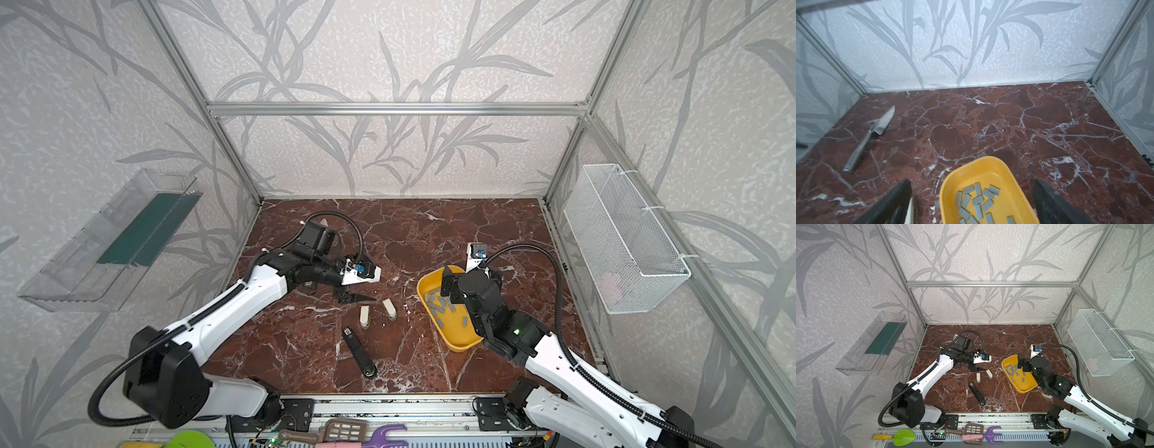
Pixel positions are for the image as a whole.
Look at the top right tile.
<question>By how much does the camera's distance to the spot at pixel column 848, row 78 exceed its distance to the staples near column 978, row 200?</question>
<answer>About 38.1 centimetres</answer>
<question>distance from camera to the spot at pixel column 980, row 27?</question>
<answer>About 47.9 centimetres</answer>
<question>Which is farther from the spot the photo was taken from, the spot at pixel column 891, row 185 or the spot at pixel column 1068, row 176?</question>
<answer>The spot at pixel column 891, row 185</answer>
<question>Quick check: how far is the spot at pixel column 1075, row 76 from the staples near column 978, row 200?</question>
<answer>About 61.6 centimetres</answer>
<question>Measure the straight-line distance from the spot at pixel column 848, row 78 to the spot at pixel column 843, row 156.</question>
<answer>About 44.2 centimetres</answer>
<question>What is the true 3D distance from the spot at pixel column 891, row 185 to the spot at pixel column 980, row 27?</question>
<answer>About 58.3 centimetres</answer>
